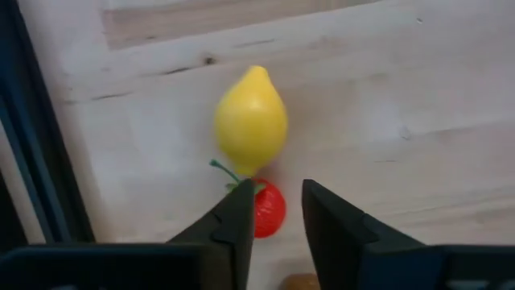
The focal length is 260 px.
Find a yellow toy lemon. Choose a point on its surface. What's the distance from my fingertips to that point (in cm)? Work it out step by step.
Where the fingertips would meet: pixel (283, 193), depth ≈ 11.0 cm
Yellow toy lemon: pixel (251, 118), depth ≈ 13.9 cm
Forward = object depth − fingertip depth = 13.9 − 11.0 = 2.9 cm
Right of the fingertips ≈ -1.4 cm
Down from the fingertips ≈ -3.5 cm
Straight-line distance = √(forward² + right² + down²) = √(2.9² + (-1.4)² + (-3.5)²) = 4.8 cm
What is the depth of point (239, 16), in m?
0.163
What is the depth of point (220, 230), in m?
0.063
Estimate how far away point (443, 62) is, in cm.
16.5
